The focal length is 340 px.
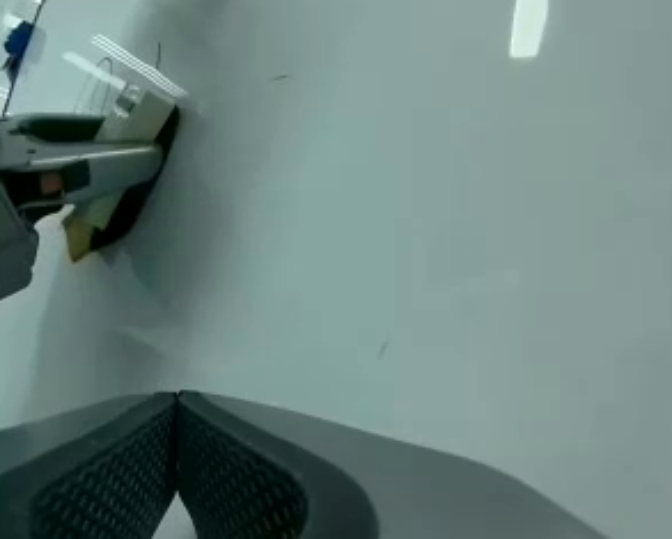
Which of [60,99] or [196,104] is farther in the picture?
[60,99]

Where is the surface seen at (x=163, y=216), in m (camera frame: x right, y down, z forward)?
(-0.113, -0.034, 0.211)

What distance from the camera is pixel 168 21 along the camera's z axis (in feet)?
0.751

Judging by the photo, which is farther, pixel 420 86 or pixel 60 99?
pixel 60 99

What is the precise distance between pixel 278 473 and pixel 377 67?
0.170m

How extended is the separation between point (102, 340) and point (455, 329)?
0.796 feet

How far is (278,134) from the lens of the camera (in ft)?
0.593

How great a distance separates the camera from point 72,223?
0.219m

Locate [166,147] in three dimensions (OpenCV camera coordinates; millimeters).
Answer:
(-117, -87, 216)

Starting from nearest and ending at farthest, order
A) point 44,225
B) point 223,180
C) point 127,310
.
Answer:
point 223,180
point 127,310
point 44,225

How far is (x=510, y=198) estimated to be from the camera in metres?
0.139

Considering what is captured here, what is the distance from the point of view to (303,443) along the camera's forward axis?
0.267 ft

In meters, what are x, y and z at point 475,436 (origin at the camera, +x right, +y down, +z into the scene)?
(0.057, 0.064, 0.139)

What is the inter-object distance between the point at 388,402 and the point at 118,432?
0.110 m

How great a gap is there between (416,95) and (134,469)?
17.5cm

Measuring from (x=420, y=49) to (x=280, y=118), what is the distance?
80 mm

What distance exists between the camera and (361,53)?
16.4 centimetres

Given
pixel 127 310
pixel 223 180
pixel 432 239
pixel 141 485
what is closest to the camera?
pixel 141 485

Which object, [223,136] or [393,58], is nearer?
[393,58]

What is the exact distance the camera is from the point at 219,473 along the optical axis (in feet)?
0.273

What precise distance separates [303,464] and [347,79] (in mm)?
167

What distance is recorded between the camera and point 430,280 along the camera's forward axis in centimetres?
15.0

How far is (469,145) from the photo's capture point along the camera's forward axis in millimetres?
146
